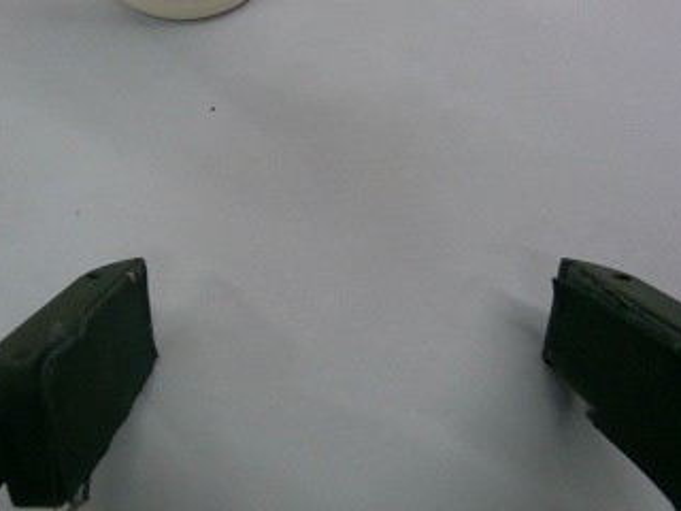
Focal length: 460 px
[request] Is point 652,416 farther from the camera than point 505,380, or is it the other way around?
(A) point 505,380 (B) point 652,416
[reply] A
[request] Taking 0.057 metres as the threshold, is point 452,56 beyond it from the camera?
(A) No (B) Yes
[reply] B
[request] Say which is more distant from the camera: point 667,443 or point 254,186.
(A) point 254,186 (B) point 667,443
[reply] A
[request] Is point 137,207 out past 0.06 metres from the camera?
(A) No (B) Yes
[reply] B
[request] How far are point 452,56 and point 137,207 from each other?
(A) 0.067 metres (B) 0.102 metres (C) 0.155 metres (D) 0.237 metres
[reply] B
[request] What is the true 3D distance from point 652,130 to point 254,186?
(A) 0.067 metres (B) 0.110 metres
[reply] B
